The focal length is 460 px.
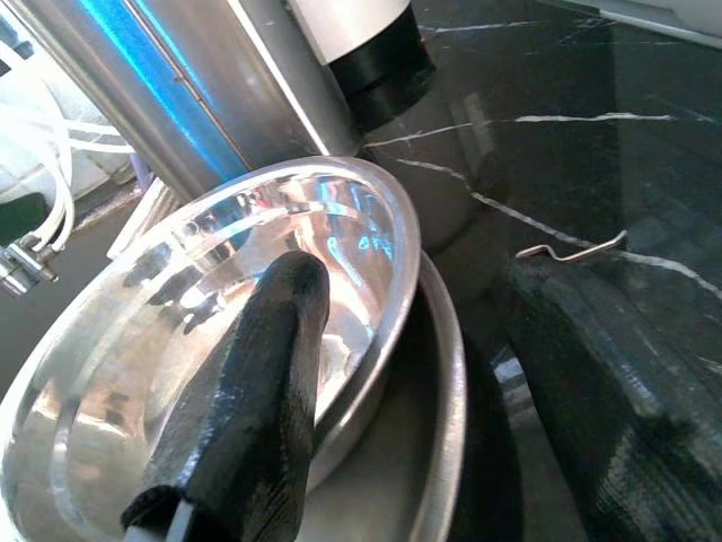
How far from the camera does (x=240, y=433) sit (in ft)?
0.180

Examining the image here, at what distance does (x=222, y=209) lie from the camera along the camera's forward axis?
0.631 ft

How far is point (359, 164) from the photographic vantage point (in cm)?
15.9

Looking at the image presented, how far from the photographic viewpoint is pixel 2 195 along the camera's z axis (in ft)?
1.592

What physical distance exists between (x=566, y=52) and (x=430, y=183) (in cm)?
13.0

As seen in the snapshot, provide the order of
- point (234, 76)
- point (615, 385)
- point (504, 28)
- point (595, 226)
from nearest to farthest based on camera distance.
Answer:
point (615, 385)
point (595, 226)
point (234, 76)
point (504, 28)

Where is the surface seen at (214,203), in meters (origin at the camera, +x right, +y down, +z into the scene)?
(-0.061, -0.026, 0.191)

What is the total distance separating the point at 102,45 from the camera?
0.202 metres

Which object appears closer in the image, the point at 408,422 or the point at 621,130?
the point at 408,422

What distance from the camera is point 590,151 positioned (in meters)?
0.195

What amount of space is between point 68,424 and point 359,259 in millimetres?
116

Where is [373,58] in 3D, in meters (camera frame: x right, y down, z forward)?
(0.013, -0.154, 0.332)

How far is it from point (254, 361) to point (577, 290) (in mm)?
51

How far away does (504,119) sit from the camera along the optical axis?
0.246 m

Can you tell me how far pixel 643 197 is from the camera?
164mm

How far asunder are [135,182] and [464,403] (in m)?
0.442

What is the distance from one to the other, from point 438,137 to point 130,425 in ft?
0.700

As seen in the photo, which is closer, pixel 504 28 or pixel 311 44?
pixel 311 44

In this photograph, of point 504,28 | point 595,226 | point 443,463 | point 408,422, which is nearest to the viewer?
point 443,463

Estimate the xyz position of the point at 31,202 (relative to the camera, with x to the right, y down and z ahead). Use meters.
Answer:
(-0.365, -0.071, 0.500)

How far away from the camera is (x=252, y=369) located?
6.1cm

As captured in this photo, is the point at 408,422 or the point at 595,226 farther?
the point at 595,226

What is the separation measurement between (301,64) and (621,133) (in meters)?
0.152
